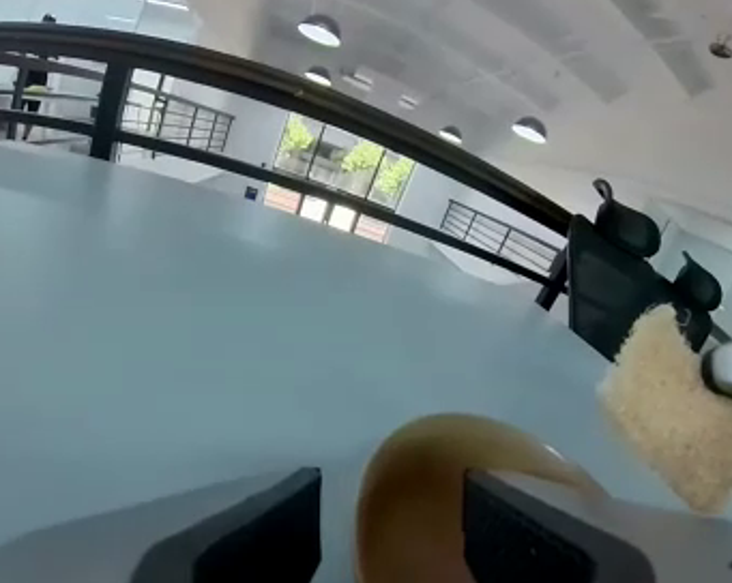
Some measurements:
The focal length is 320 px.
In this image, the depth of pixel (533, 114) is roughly 516.3 cm.
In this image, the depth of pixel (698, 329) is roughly 95.2 cm.
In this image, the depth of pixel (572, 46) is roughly 323.7 cm.
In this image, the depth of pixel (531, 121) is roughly 405.8 cm.
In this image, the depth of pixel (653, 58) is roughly 258.5 cm.
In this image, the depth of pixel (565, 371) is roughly 38.1 cm.
